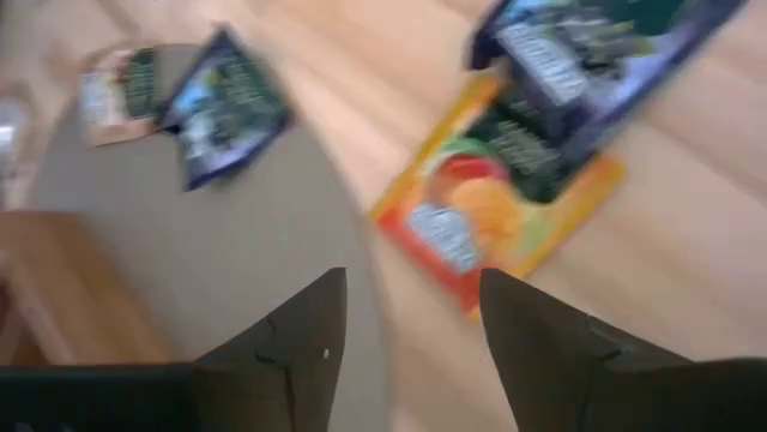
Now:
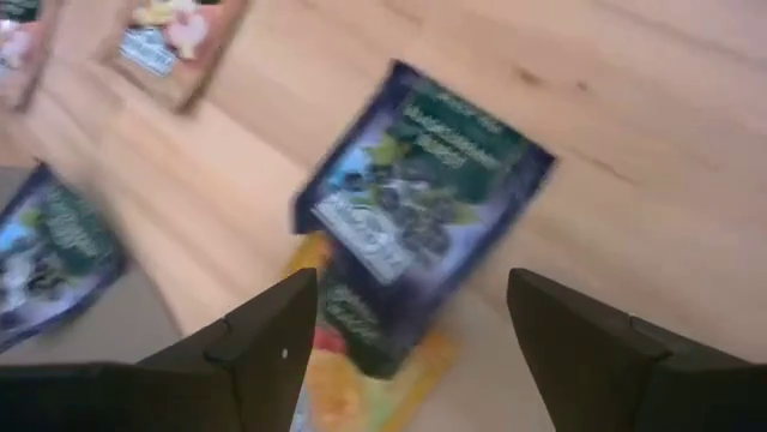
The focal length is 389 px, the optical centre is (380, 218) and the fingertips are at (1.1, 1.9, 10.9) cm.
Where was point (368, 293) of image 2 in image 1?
[538, 120]
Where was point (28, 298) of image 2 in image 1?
[208, 147]
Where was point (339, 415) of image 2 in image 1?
[497, 234]
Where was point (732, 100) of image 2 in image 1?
out of view
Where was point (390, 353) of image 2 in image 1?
[552, 178]
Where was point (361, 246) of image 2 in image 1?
[540, 70]
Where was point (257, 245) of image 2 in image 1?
[422, 94]
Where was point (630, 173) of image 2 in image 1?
out of view
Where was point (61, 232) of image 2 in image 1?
[236, 92]
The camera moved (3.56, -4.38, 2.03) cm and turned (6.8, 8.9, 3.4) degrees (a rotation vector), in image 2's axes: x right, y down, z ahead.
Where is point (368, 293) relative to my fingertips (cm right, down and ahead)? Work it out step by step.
In image 1: (538, 120)
Lens distortion: small
Corrected for the turn = (538, 120) rotated by (-6.8, -8.9, -3.4) degrees = (464, 165)
Parallax in y = 165 − 293 = -128 px
Pixels from centre = 165 − 218 = -53 px
Depth = (focal length × move down − pixels from centre × move ahead) ÷ parallax = (389 × (-4.38) − (-53) × 2.03) ÷ (-128) = (-1703.82 − (-107.59)) ÷ (-128) = -1596.23 ÷ (-128) = 12.5 cm
Right of the camera = (x − centre x) × depth ÷ focal length = (368 − 380) × 12.5 ÷ 389 = -0.4 cm
Down from the camera = (y − centre y) × depth ÷ focal length = (293 − 218) × 12.5 ÷ 389 = 2.4 cm
From the fingertips = (right, down, depth) − fingertips = (-0.4, 2.4, 12.5) − (1.1, 1.9, 10.9) = (-1.5, 0.5, 1.6) cm
Is that point where the fingertips would close? maybe
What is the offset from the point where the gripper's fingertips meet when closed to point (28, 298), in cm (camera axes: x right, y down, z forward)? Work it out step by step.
In image 1: (208, 147)
Lens distortion: small
Corrected for the turn = (208, 147) rotated by (-6.8, -8.9, -3.4) degrees = (130, 203)
Parallax in x = 130 − 28 = 102 px
Pixels from centre = 130 − 380 = -250 px
Depth = (focal length × move right − pixels from centre × move ahead) ÷ parallax = (389 × 3.56 − (-250) × 2.03) ÷ 102 = (1384.84 − (-507.5)) ÷ 102 = 1892.34 ÷ 102 = 18.6 cm
Right of the camera ≈ -17.1 cm
Down from the camera ≈ 3.9 cm
From the fingertips = (right, down, depth) − fingertips = (-17.1, 3.9, 18.6) − (1.1, 1.9, 10.9) = (-18.2, 2.0, 7.7) cm
Is that point where the fingertips would close? no
